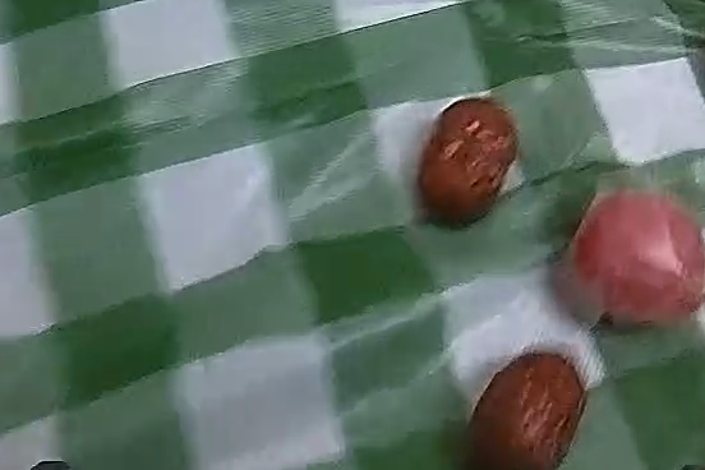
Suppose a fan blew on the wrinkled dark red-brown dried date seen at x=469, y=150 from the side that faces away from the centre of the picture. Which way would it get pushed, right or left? Left.
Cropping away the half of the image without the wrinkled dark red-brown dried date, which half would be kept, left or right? Right.
